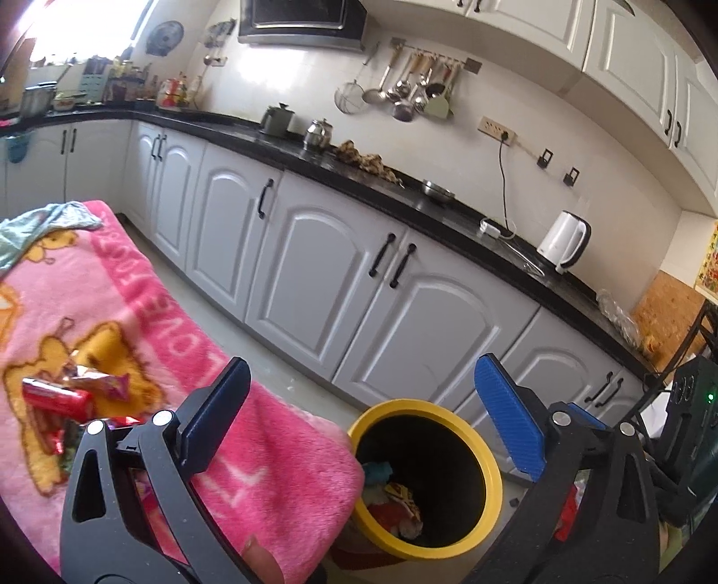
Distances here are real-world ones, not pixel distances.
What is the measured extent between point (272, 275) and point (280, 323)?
0.559ft

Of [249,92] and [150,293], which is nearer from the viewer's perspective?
[150,293]

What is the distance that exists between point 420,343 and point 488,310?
0.692 feet

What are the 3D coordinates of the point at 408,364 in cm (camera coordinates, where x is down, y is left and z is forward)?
(22.9, -14.3, 77.6)

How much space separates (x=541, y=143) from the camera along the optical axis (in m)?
0.862

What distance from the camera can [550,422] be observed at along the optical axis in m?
0.062

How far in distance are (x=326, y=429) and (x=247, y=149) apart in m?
0.808

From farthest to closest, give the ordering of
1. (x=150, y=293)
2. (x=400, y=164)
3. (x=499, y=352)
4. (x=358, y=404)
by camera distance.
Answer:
1. (x=400, y=164)
2. (x=358, y=404)
3. (x=499, y=352)
4. (x=150, y=293)

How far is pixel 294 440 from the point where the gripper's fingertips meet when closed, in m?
0.181

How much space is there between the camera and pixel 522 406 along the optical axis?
0.074m

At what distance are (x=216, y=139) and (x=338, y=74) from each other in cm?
72.4

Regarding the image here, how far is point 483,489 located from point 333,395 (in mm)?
728

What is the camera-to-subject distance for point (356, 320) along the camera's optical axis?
31.27 inches

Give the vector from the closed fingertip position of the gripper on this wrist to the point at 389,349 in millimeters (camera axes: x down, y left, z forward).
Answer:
(150, -88, 653)

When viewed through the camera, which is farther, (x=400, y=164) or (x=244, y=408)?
(x=400, y=164)

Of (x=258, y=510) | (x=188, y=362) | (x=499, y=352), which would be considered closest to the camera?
(x=258, y=510)

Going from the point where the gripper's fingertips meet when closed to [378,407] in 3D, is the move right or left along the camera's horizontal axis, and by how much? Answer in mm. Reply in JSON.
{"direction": "right", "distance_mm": 30}

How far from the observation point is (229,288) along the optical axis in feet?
3.177

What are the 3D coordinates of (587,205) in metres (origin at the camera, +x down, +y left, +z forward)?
(-0.349, -0.993, 0.856)

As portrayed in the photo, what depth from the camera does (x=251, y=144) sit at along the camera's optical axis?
2.380ft

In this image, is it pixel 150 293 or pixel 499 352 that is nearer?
pixel 150 293

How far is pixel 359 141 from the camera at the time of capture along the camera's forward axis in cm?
115.1

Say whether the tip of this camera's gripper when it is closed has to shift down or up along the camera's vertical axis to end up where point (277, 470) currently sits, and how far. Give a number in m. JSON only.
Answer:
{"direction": "down", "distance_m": 0.137}

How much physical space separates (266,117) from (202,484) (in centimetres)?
136.9

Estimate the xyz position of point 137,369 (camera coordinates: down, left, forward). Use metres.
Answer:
(0.092, 0.242, 0.220)

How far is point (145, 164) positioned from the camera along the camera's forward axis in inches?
38.95

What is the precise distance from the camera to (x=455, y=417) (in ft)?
1.394
